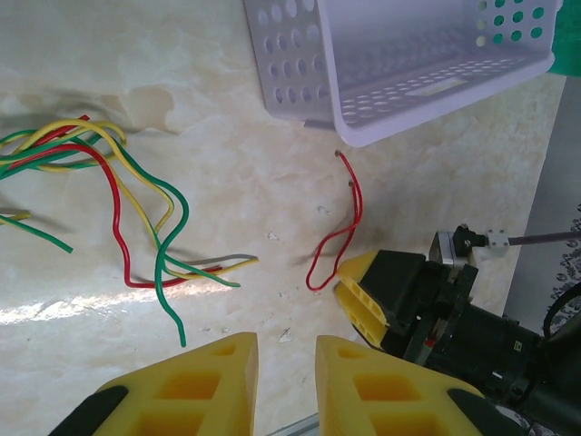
### i need the depth for point x=528, y=144
Write numbers in words.
fifty centimetres

### i need the depth for point x=251, y=229
Write numbers in words.
twenty-seven centimetres

### i need the depth for point x=135, y=254
Write numbers in words.
twenty-two centimetres

### i need the depth for point x=284, y=289
Write numbers in words.
thirty centimetres

### i need the depth for point x=133, y=238
Write numbers in words.
twenty-two centimetres

### i need the depth for point x=57, y=138
Write numbers in words.
seventeen centimetres

### how far is it point x=57, y=138 to point x=133, y=238
Write numbers in words.
seven centimetres

### Point x=528, y=144 and point x=251, y=229: distance? Write numbers in words.
forty-five centimetres

